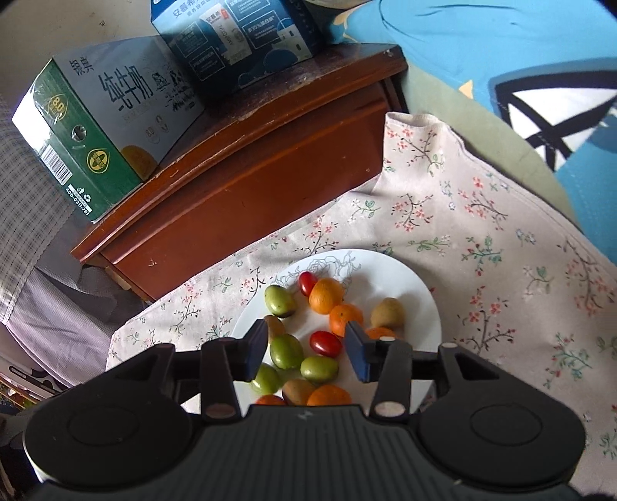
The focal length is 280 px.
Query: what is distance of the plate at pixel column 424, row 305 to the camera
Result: 21.9 centimetres
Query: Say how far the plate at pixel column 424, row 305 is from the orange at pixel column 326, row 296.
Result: 8.5 centimetres
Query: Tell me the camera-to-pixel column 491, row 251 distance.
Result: 22.0 centimetres
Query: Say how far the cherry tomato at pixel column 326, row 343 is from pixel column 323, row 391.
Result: 4.7 centimetres
